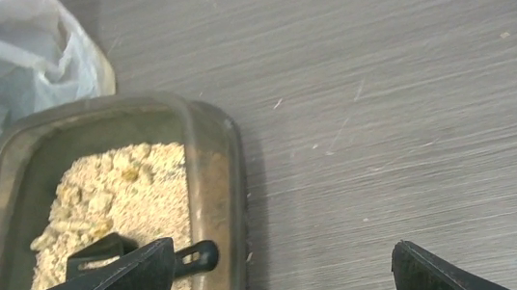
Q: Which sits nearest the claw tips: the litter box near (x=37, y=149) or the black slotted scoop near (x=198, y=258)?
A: black slotted scoop
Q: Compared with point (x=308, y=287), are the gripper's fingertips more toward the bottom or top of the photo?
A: top
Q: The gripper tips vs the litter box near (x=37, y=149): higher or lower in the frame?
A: lower
